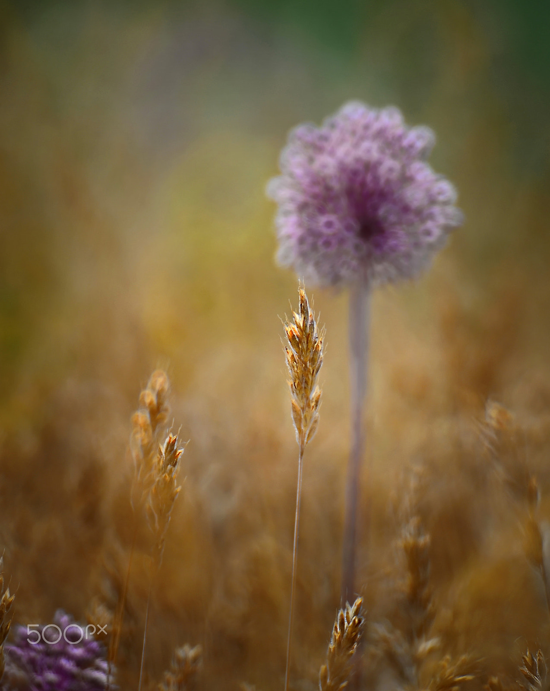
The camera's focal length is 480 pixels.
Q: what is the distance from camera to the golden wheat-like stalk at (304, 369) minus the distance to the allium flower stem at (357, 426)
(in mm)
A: -52 millimetres
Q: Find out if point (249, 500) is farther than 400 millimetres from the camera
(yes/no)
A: no
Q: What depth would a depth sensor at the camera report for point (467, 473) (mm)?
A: 215 millimetres
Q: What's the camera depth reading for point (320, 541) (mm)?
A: 198 millimetres
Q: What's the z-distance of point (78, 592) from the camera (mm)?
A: 174 millimetres
